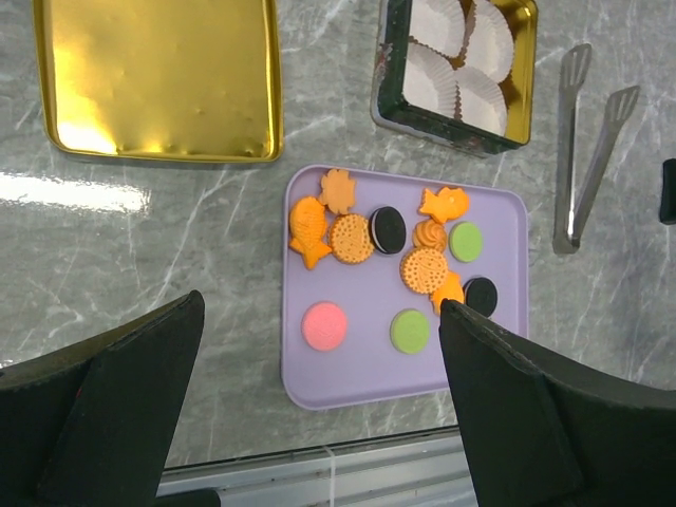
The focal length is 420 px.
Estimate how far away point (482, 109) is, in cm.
47.1
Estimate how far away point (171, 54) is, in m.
0.330
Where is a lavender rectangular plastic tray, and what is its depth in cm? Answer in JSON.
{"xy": [364, 370], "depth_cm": 40.1}
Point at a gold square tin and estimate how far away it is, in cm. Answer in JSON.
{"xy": [167, 79], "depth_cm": 32.8}
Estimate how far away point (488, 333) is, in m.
0.106
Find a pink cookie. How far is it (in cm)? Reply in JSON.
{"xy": [324, 321], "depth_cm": 37.8}
